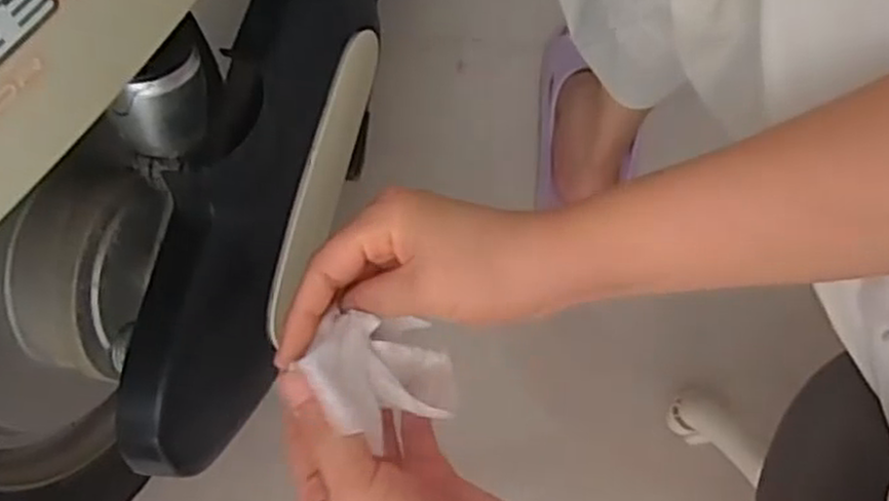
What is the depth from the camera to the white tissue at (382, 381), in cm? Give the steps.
Opposite edges: (315, 333), (382, 454)
True size across the line of sight ≈ 6.1 cm
Size in the image = √((382 - 315)² + (454 - 333)²) = 138 px
Focal length ≈ 760 px
Depth = focal length × true size / size in the image = 760 × 6.1 / 138 = 33.6 cm
